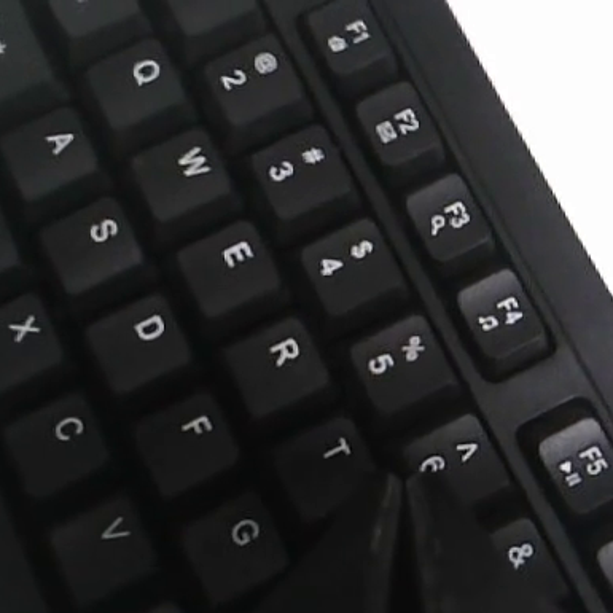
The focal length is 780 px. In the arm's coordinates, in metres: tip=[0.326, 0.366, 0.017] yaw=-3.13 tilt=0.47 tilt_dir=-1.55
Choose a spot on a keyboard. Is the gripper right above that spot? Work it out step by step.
Keyboard: at (231, 258)
Going straight down, the gripper lands at: (400, 561)
Offset right in the image ≈ -0.029 m
Offset up in the image ≈ 0.051 m
Image right, in the arm's axes = (cos(yaw), sin(yaw)) = (cos(-3.13), sin(-3.13)) = (-1.000, -0.012)
Image up, in the arm's axes = (-sin(yaw), cos(yaw)) = (0.012, -1.000)
Move = offset right × image right + offset up × image up = -0.029 × (-1.000, -0.012) + 0.051 × (0.012, -1.000) = (0.030, -0.051) m
New position = tip + move = (0.326, 0.366) + (0.030, -0.051) = (0.356, 0.315) m
Distance to move = √(0.030² + (-0.051)²) = 0.059 m
Lined up (within 0.02 m)? 0.059 ≥ 0.02, so no
